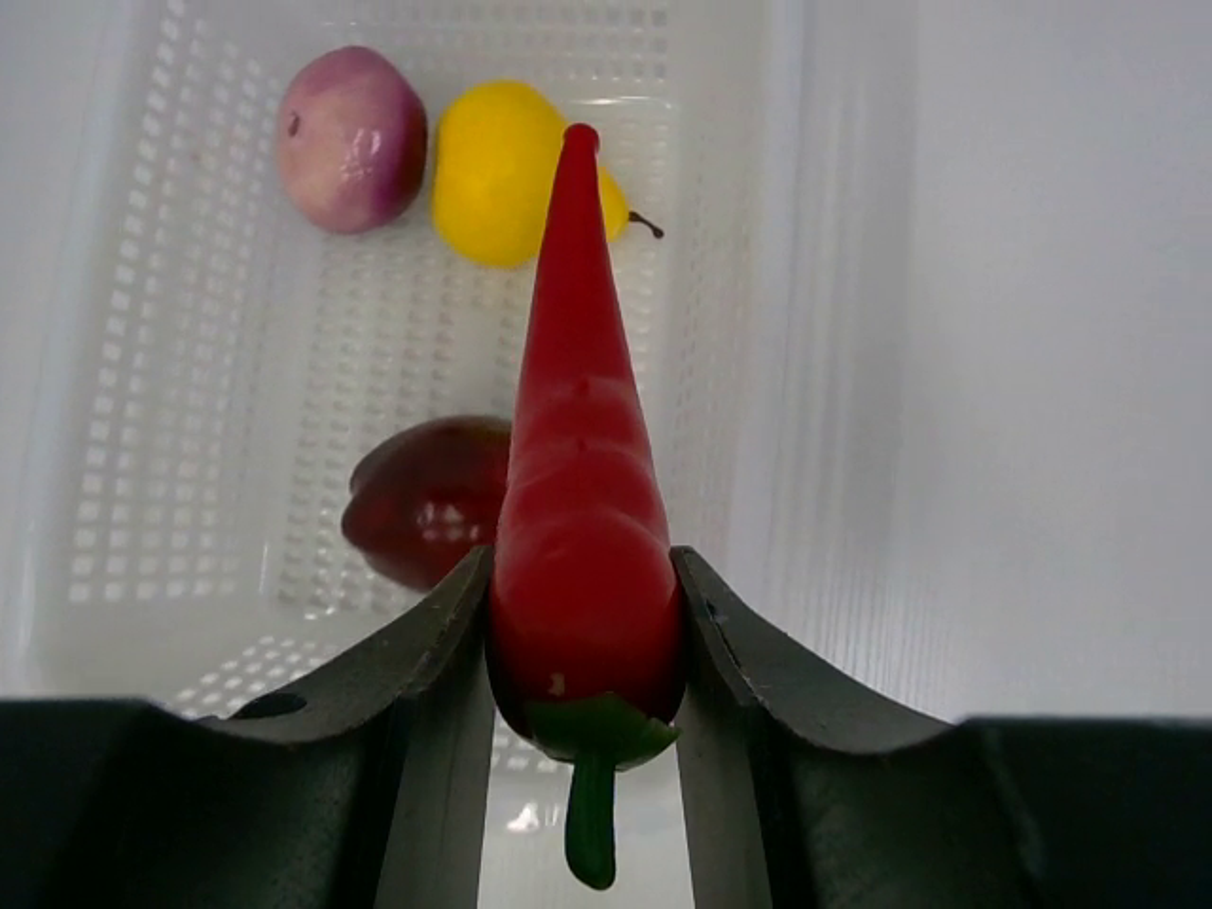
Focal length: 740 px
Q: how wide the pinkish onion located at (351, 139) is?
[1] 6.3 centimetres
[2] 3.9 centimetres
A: [1] 6.3 centimetres
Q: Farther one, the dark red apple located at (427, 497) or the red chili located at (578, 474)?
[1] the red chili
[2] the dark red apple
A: [2] the dark red apple
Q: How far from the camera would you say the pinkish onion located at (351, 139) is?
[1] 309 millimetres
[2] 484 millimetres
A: [1] 309 millimetres
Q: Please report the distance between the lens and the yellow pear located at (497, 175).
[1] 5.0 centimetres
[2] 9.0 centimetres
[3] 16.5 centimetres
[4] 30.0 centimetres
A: [4] 30.0 centimetres
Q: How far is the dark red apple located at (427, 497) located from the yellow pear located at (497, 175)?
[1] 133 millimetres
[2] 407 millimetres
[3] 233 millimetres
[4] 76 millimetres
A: [1] 133 millimetres
